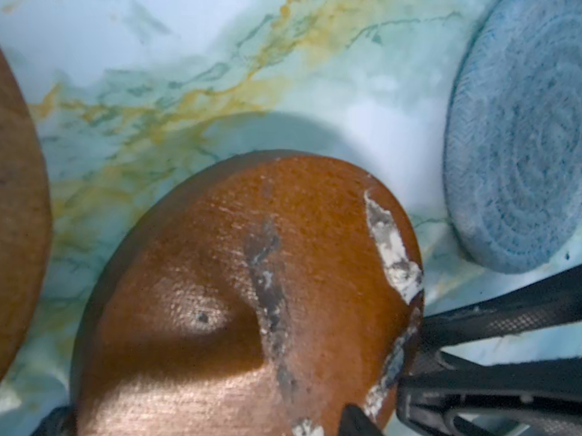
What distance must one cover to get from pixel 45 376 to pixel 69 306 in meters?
0.02

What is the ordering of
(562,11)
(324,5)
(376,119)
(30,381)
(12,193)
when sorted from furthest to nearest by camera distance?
(562,11), (376,119), (324,5), (30,381), (12,193)

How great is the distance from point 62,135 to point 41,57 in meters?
0.01

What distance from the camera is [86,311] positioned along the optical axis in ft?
0.27

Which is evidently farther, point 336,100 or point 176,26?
point 336,100

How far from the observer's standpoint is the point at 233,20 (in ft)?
0.30

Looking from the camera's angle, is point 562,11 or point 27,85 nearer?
point 27,85

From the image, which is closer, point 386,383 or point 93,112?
point 93,112

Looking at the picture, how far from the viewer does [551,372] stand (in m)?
0.12

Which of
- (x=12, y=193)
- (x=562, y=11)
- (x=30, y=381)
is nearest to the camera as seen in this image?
(x=12, y=193)

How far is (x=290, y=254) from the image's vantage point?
103 mm

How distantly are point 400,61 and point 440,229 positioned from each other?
6.1 centimetres

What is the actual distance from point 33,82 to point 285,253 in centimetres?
6.7

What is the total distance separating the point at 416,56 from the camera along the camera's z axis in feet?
0.43

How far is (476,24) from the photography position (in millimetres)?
145

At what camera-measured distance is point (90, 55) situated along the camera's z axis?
0.240 ft

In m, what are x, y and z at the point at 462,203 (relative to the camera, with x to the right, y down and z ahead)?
(0.056, -0.005, 0.155)

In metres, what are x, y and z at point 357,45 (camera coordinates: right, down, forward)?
(0.017, -0.044, 0.115)

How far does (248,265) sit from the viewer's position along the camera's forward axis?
97 mm

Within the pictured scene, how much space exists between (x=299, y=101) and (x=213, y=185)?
35mm

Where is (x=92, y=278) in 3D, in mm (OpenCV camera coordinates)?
(-45, 13, 84)

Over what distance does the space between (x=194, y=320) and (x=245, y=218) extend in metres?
0.03

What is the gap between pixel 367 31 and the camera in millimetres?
116
